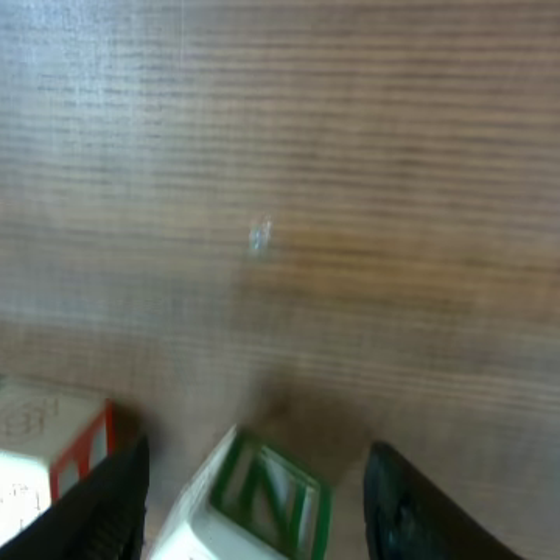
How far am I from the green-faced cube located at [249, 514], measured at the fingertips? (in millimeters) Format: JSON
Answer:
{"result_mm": 11}
